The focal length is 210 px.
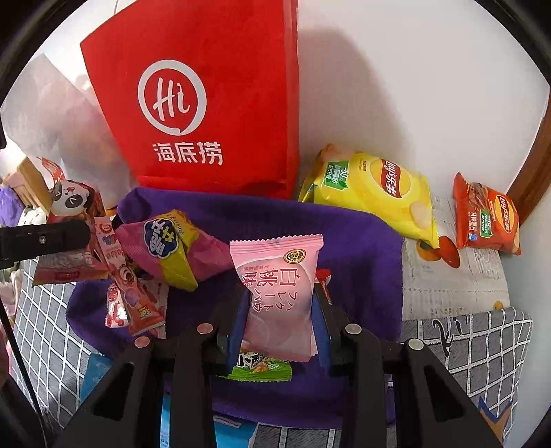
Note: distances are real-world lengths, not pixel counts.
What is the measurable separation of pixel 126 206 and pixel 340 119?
12.51 inches

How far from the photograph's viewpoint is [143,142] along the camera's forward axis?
194 mm

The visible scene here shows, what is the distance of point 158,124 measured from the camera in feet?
0.568

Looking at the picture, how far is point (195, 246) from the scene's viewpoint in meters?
0.186

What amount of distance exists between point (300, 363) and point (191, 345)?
0.126 m

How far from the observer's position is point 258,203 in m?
0.228

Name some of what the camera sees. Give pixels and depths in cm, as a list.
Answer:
- purple cloth (344,241): 21.7 cm
- small green packet (261,367): 14.5 cm
- pale pink peach-flavour packet (278,296): 10.4 cm
- pink-and-yellow packet (175,252): 16.8 cm
- yellow chip bag (375,192): 22.5 cm
- thin red strip packet (137,299): 15.4 cm

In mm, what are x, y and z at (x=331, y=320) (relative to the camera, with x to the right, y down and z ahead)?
(22, 37, 84)

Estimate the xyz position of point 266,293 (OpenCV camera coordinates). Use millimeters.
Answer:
(-7, 30, 105)

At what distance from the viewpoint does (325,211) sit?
0.221 metres

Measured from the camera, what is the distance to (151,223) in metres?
0.164

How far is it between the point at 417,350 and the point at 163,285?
219mm

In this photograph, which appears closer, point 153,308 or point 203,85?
point 203,85

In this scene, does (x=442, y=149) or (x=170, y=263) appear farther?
(x=442, y=149)

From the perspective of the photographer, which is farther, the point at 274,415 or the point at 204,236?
the point at 204,236

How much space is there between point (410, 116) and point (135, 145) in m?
0.365

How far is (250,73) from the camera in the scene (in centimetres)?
12.2

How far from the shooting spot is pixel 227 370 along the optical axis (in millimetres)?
64
